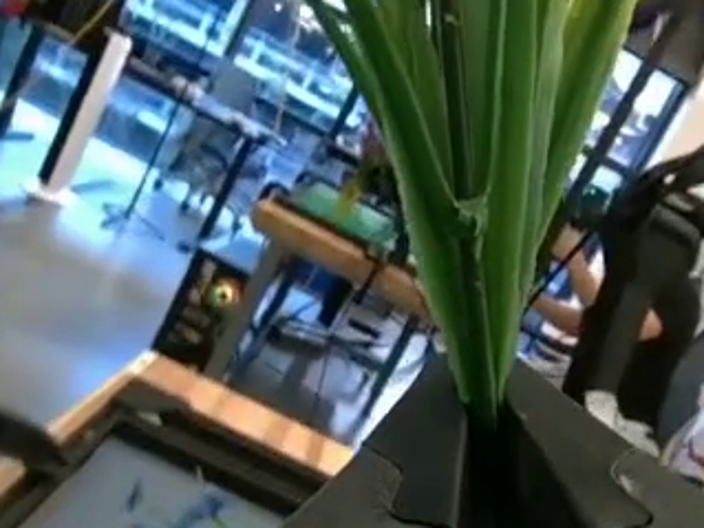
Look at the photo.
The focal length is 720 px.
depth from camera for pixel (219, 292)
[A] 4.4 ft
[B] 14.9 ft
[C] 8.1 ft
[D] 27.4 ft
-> [C] 8.1 ft
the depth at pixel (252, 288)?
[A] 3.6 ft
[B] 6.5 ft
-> [B] 6.5 ft
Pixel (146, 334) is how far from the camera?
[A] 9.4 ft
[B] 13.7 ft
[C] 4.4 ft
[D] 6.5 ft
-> [A] 9.4 ft
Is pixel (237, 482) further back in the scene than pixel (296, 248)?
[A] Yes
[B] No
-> [B] No
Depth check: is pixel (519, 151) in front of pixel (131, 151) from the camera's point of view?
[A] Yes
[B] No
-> [A] Yes
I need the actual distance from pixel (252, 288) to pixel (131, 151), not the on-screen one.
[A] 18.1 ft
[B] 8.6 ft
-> [B] 8.6 ft
